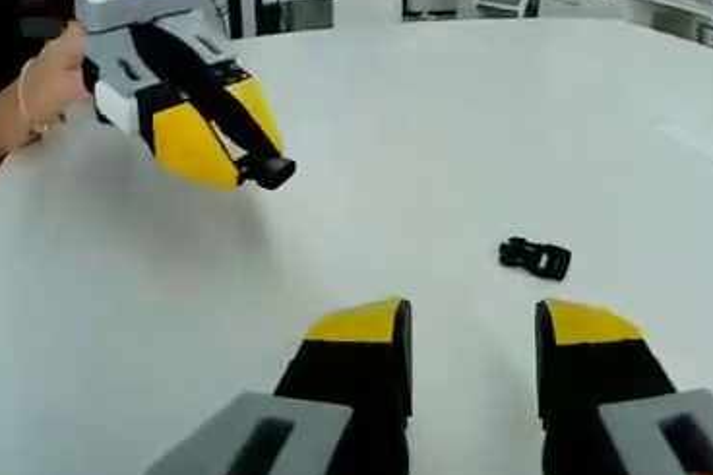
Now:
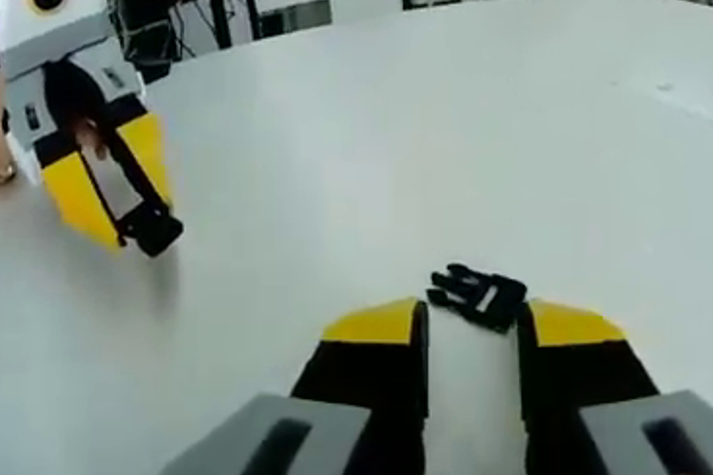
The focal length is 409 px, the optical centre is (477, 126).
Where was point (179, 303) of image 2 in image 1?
[253, 270]
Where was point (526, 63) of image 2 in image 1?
[538, 85]
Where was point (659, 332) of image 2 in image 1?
[660, 305]
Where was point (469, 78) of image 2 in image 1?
[490, 94]
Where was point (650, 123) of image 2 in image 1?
[647, 148]
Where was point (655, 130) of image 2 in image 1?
[652, 155]
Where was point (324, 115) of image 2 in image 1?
[363, 114]
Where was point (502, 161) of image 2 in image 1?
[528, 169]
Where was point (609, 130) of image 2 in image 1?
[614, 151]
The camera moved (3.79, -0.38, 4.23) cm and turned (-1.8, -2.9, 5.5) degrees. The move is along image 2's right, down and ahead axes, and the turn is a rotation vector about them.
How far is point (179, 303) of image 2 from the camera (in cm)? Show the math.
In image 1: (253, 270)
Lens distortion: too large to triangulate
Depth ≈ 13.0 cm
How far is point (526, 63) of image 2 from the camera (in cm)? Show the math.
In image 1: (538, 85)
Lens distortion: small
With the camera's turn undone = (538, 85) rotated by (1.8, 2.9, -5.5) degrees = (555, 65)
Parallax in x = 555 − 526 = 29 px
Pixels from centre = 555 − 477 = 78 px
Depth = (focal length × move right − pixels from centre × move ahead) ÷ parallax = (409 × 3.79 − 78 × 4.23) ÷ 29 = (1550.11 − 329.94) ÷ 29 = 1220.17 ÷ 29 = 42.1 cm
